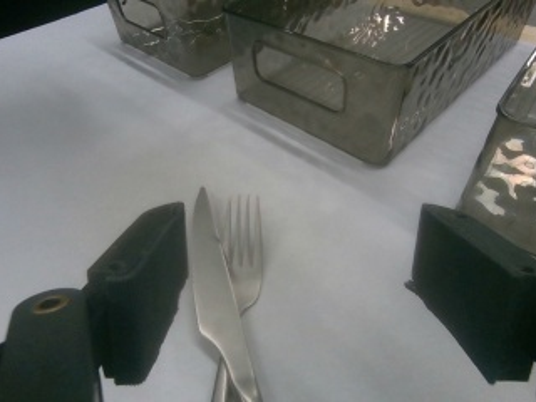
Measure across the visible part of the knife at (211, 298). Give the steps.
True size ≈ 2.0 cm
Edge pixels: (196, 303), (233, 293)
Size in the image = √((233 − 196)² + (303 − 293)²) = 38 px
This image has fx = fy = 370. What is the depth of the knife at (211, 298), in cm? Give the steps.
Depth = focal length × true size / size in the image = 370 × 2.0 / 38 = 19.5 cm
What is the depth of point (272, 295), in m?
0.19
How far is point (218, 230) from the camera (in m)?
0.23
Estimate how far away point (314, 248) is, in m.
0.21
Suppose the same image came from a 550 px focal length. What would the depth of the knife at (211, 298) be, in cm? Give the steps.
Depth = focal length × true size / size in the image = 550 × 2.0 / 38 = 28.9 cm
